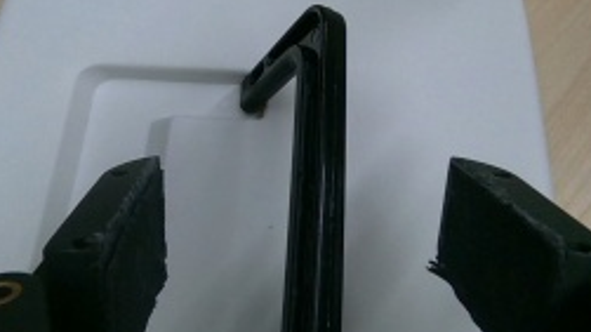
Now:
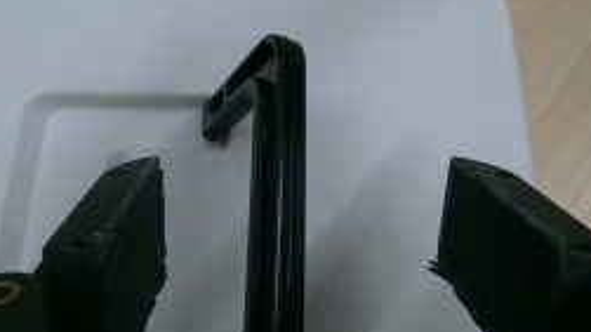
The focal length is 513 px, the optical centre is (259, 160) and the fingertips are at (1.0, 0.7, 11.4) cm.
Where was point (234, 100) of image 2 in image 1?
[275, 68]
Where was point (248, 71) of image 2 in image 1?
[292, 40]
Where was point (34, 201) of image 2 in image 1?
[80, 165]
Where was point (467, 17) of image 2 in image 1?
[486, 12]
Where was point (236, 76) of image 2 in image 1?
[278, 47]
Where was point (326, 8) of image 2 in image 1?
out of view
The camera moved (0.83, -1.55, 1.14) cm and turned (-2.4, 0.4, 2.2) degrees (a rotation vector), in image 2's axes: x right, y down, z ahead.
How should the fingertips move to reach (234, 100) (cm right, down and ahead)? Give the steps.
In image 1: (275, 68)
Lens distortion: small
Without the rotation = (275, 68) rotated by (2.4, -0.4, -2.2) degrees = (268, 45)
Parallax in y = 45 - 100 = -55 px
Pixels from centre = 45 - 160 = -115 px
Depth = (focal length * move down - pixels from centre * move ahead) / parallax = (513 * (-1.55) - (-115) * 1.14) / (-55) = (-795.15 - (-131.1)) / (-55) = -664.05 / (-55) = 12.1 cm
Right of the camera = (x - centre x) * depth / focal length = (234 - 259) * 12.1 / 513 = -0.6 cm
Down from the camera = (y - centre y) * depth / focal length = (100 - 160) * 12.1 / 513 = -1.4 cm
From the fingertips = (right, down, depth) - fingertips = (-0.6, -1.4, 12.1) - (1.0, 0.7, 11.4) = (-1.6, -2.1, 0.7) cm
Between the fingers? no
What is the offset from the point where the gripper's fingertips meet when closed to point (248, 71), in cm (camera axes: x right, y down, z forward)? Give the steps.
In image 1: (292, 40)
Lens distortion: small
Without the rotation = (292, 40) rotated by (2.4, -0.4, -2.2) degrees = (284, 16)
Parallax in y = 16 - 71 = -55 px
Pixels from centre = 16 - 160 = -144 px
Depth = (focal length * move down - pixels from centre * move ahead) / parallax = (513 * (-1.55) - (-144) * 1.14) / (-55) = (-795.15 - (-164.16)) / (-55) = -630.99 / (-55) = 11.5 cm
Right of the camera = (x - centre x) * depth / focal length = (248 - 259) * 11.5 / 513 = -0.2 cm
Down from the camera = (y - centre y) * depth / focal length = (71 - 160) * 11.5 / 513 = -2.0 cm
From the fingertips = (right, down, depth) - fingertips = (-0.2, -2.0, 11.5) - (1.0, 0.7, 11.4) = (-1.2, -2.7, 0.1) cm
Between the fingers? no
